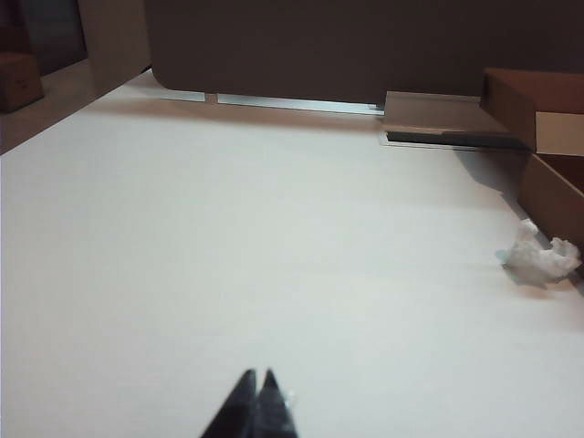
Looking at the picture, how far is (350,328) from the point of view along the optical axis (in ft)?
1.012

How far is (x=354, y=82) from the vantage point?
28.42 inches

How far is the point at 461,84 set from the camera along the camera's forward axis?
707mm

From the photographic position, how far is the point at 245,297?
33.0cm

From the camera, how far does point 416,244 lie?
0.408 m

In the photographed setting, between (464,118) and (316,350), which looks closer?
(316,350)

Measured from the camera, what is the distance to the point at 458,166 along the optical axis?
1.902ft

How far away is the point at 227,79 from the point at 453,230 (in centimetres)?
49.5

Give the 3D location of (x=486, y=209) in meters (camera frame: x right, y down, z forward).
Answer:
(0.214, -0.012, 0.475)

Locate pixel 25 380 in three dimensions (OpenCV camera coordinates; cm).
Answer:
(-17.1, 10.0, 25.7)

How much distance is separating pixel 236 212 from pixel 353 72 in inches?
15.61

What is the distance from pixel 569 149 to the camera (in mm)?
490

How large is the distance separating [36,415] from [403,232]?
335 millimetres

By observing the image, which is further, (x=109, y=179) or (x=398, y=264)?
(x=109, y=179)

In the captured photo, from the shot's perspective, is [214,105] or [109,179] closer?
[109,179]

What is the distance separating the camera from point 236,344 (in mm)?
290

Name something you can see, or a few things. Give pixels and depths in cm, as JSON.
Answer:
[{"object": "box wall", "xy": [553, 193], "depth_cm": 42.5}]

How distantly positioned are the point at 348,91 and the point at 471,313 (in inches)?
19.90
